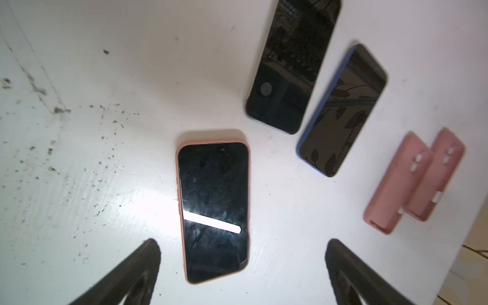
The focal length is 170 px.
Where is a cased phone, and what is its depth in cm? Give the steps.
Position in the image: (213, 208)
Edge pixels: (212, 142), (216, 278)
Size in the image = sqrt((216 - 212)^2 + (278 - 142)^2) = 136 px
Real size: about 14.8 cm
Distance = focal length * real size / size in the image = 170 * 14.8 / 136 = 18.5 cm
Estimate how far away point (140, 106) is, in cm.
15.0
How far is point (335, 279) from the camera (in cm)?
8.4
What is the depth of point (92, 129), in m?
0.14
